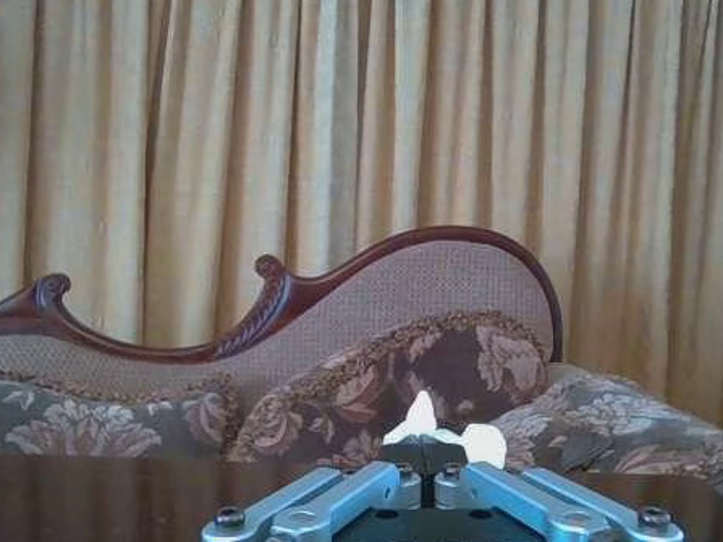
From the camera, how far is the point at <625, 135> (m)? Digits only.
2.31
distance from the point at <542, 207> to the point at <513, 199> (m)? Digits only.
0.11
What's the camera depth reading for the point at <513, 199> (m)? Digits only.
2.29
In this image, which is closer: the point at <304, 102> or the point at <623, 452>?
point at <623, 452>
